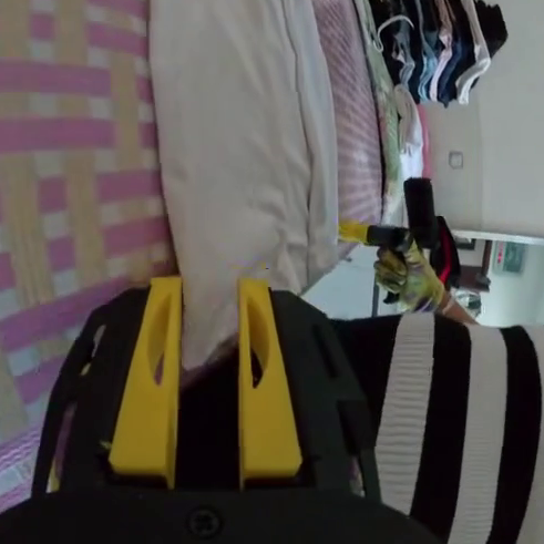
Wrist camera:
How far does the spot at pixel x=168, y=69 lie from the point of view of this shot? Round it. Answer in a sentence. The picture puts the spot at pixel x=168, y=69 at a depth of 18 centimeters.
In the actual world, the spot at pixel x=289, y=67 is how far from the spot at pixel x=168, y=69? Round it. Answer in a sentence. Going straight from the spot at pixel x=289, y=67 to the spot at pixel x=168, y=69 covers 22 centimeters.
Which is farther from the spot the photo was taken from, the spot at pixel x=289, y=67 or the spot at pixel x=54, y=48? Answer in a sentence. Of the spot at pixel x=289, y=67 and the spot at pixel x=54, y=48, the one with the larger depth is the spot at pixel x=289, y=67.
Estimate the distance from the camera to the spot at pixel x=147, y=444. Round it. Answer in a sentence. The camera depth at the spot at pixel x=147, y=444 is 6 centimeters.
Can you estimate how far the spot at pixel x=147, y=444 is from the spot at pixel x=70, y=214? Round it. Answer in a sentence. The estimated distance from the spot at pixel x=147, y=444 to the spot at pixel x=70, y=214 is 13 centimeters.
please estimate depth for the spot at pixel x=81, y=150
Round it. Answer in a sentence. The camera depth at the spot at pixel x=81, y=150 is 14 centimeters.
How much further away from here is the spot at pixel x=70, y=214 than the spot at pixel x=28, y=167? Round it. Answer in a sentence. Compared with the spot at pixel x=28, y=167, the spot at pixel x=70, y=214 is farther from the lens by 2 centimeters.
